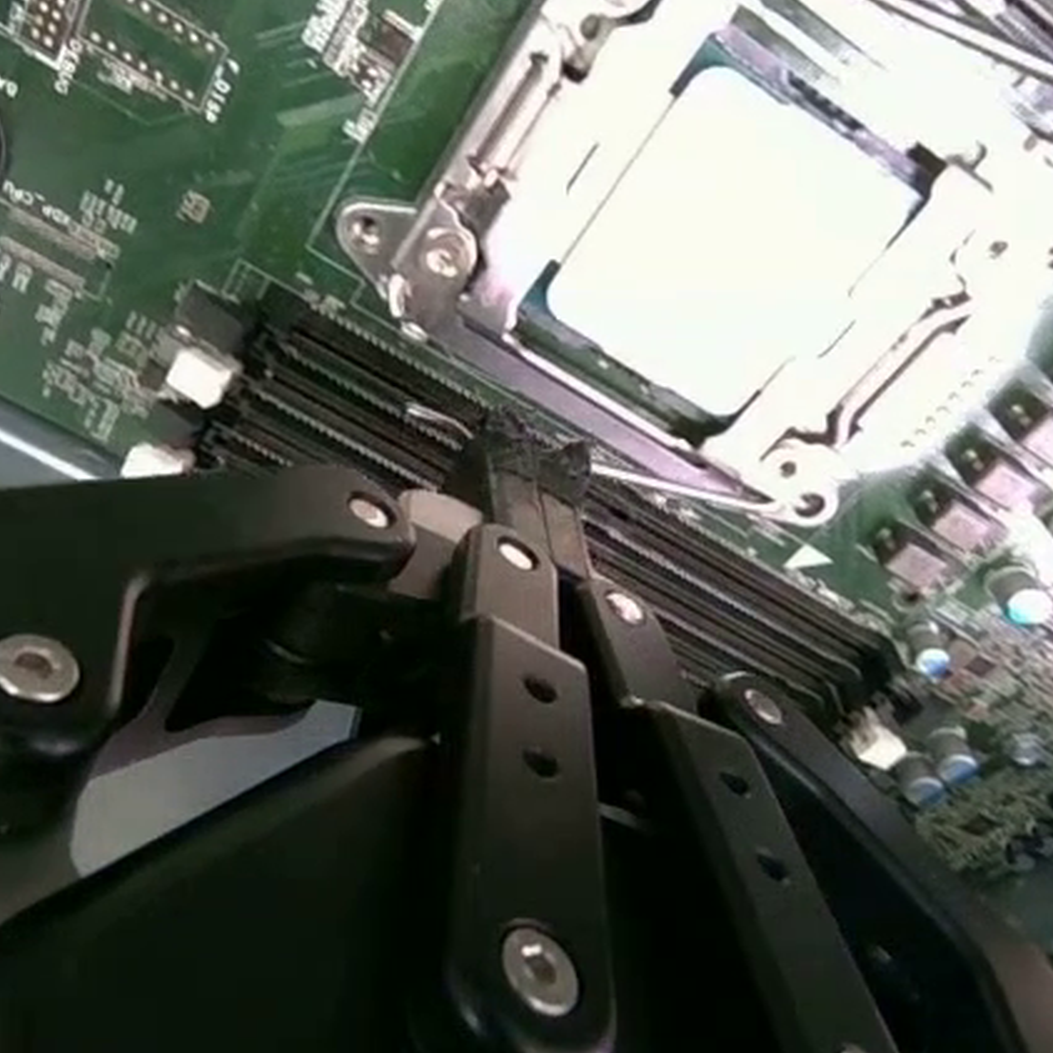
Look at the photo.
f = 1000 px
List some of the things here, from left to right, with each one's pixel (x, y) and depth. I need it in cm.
- black memory slot: [318, 388]; 17.1 cm
- cylindrical capacitor: [917, 779]; 21.1 cm
- cylindrical capacitor: [926, 645]; 19.2 cm
- cylindrical capacitor: [951, 757]; 20.6 cm
- cylindrical capacitor: [1026, 749]; 21.2 cm

